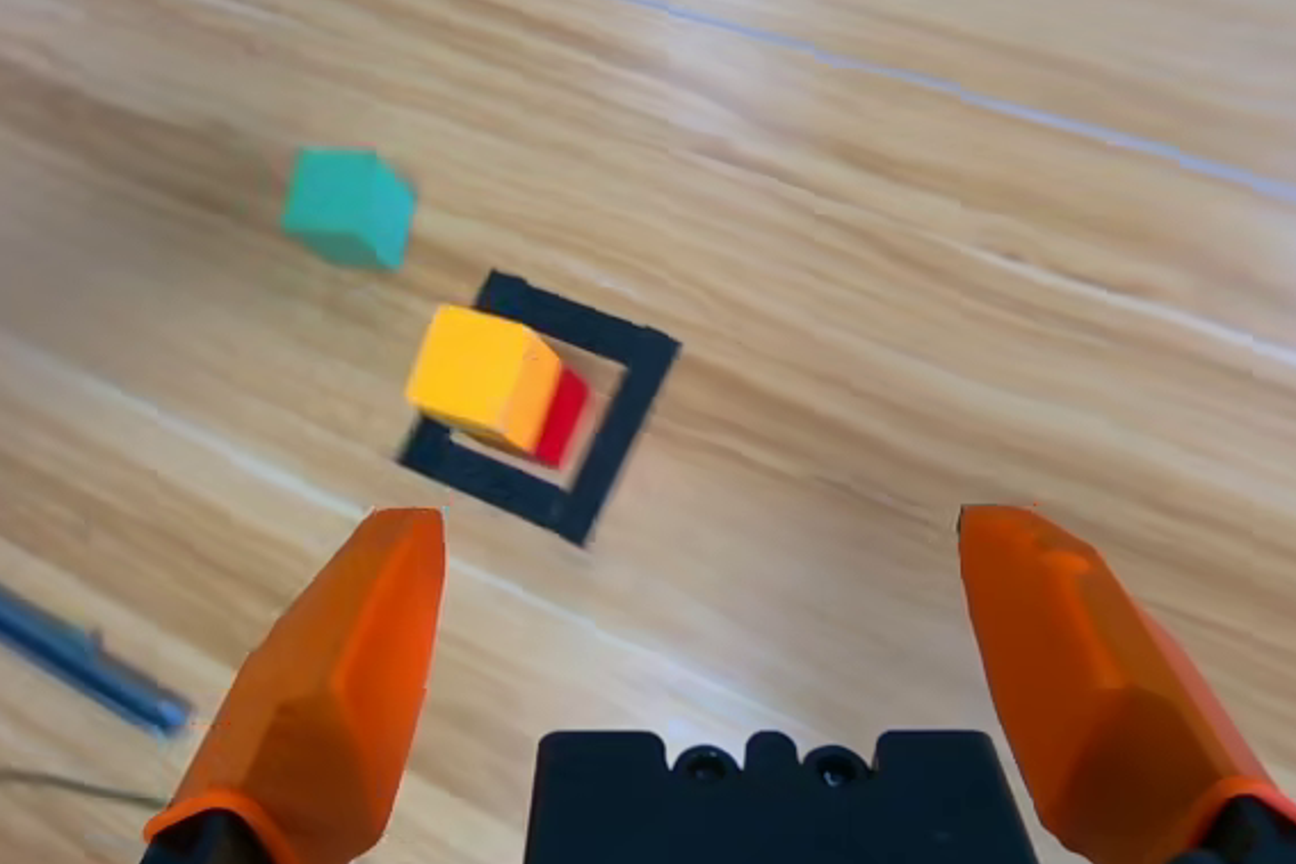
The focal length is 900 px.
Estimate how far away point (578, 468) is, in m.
0.403
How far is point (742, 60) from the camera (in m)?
0.427
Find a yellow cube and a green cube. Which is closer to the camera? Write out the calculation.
Yellow cube: pixel (489, 372), depth ≈ 33.2 cm
Green cube: pixel (352, 206), depth ≈ 40.2 cm
Depths: 33.2 < 40.2
Answer: yellow cube
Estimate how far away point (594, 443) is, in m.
0.404
